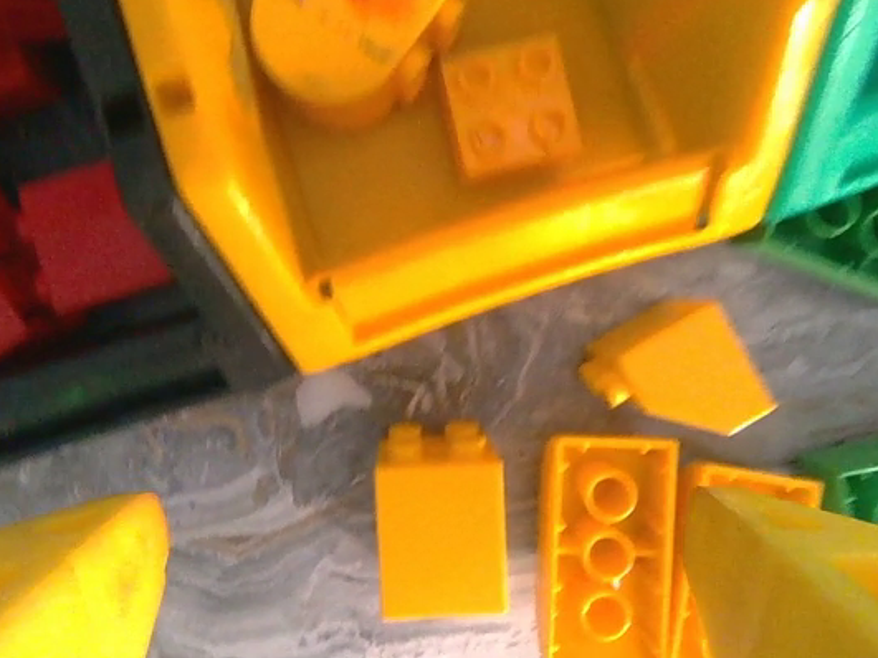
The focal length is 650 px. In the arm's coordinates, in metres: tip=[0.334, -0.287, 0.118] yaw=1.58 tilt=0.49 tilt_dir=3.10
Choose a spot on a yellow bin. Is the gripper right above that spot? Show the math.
Yellow bin: at (513, 242)
Spot straight below the gripper: (414, 427)
Error right in the image ≈ 0.022 m
Error up in the image ≈ 0.048 m
Image right, in the arm's axes = (cos(yaw), sin(yaw)) = (cos(1.58), sin(1.58)) = (-0.009, 1.000)
Image up, in the arm's axes = (-sin(yaw), cos(yaw)) = (-1.000, -0.009)
Move = error right × image right + error up × image up = 0.022 × (-0.009, 1.000) + 0.048 × (-1.000, -0.009) = (-0.048, 0.022) m
Goal = tip + move = (0.334, -0.287) + (-0.048, 0.022) = (0.286, -0.265) m
Distance to move = √((-0.048)² + 0.022²) = 0.053 m
Lined up (within 0.02 m)? 0.053 ≥ 0.02, so no
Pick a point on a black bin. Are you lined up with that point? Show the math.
Black bin: at (124, 366)
Spot straight below the gripper: (414, 427)
Error right in the image ≈ -0.067 m
Error up in the image ≈ 0.020 m
Image right, in the arm's axes = (cos(yaw), sin(yaw)) = (cos(1.58), sin(1.58)) = (-0.009, 1.000)
Image up, in the arm's axes = (-sin(yaw), cos(yaw)) = (-1.000, -0.009)
Move = error right × image right + error up × image up = -0.067 × (-0.009, 1.000) + 0.020 × (-1.000, -0.009) = (-0.019, -0.067) m
Goal = tip + move = (0.334, -0.287) + (-0.019, -0.067) = (0.315, -0.354) m
Distance to move = √((-0.019)² + (-0.067)²) = 0.070 m
Lined up (within 0.02 m)? 0.070 ≥ 0.02, so no
